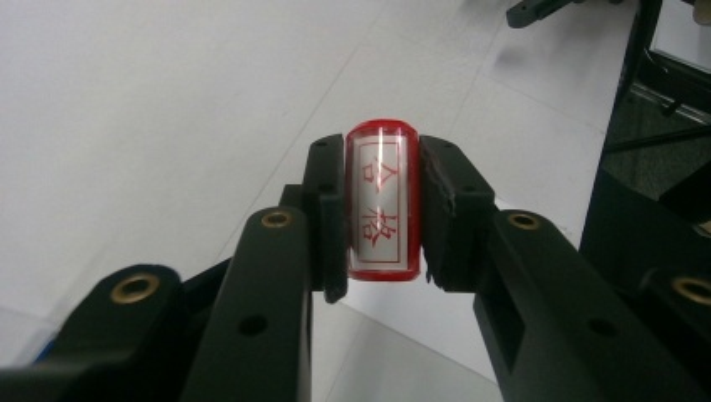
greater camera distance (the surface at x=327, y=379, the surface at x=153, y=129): surface at x=153, y=129
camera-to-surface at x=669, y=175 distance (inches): 42.1
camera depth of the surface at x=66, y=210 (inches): 8.3
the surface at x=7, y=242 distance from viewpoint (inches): 8.0
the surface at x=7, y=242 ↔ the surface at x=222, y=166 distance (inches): 4.8
